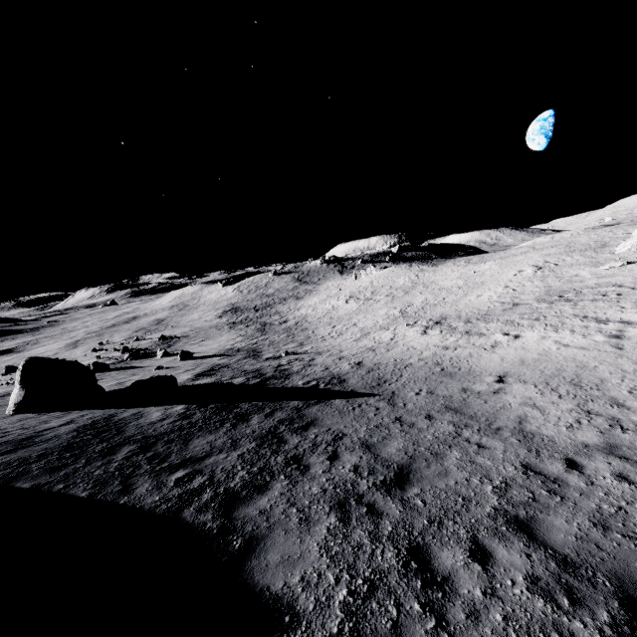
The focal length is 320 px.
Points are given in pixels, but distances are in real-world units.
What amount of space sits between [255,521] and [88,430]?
859 cm

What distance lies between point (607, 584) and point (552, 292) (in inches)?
1198

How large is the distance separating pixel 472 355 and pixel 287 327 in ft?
112

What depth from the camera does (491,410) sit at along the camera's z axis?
1116cm

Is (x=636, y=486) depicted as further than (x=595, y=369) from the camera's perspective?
No

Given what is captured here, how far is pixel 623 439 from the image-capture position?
8.39m

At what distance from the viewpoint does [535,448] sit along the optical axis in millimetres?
8523

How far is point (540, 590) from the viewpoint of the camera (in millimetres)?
4648

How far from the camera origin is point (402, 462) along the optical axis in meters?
8.33

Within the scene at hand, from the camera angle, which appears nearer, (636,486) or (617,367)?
(636,486)

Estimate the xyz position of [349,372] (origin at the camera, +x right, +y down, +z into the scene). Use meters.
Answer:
(1.77, 3.06, 17.95)

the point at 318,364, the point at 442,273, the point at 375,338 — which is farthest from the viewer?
the point at 442,273

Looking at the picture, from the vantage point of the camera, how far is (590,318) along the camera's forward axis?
19328 millimetres

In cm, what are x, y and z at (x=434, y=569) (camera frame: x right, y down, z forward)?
(186, 402, 510)

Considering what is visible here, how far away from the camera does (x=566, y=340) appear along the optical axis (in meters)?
17.0

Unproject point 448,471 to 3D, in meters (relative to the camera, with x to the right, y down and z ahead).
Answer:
(3.19, 3.75, 7.82)

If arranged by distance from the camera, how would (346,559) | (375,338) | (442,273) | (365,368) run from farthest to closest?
1. (442,273)
2. (375,338)
3. (365,368)
4. (346,559)

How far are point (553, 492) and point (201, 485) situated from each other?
26.0 ft

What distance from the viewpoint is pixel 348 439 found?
32.2 feet

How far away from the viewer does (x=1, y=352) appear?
252 feet

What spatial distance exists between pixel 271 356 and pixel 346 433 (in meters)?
17.4

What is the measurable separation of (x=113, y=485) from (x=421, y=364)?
14.8 m
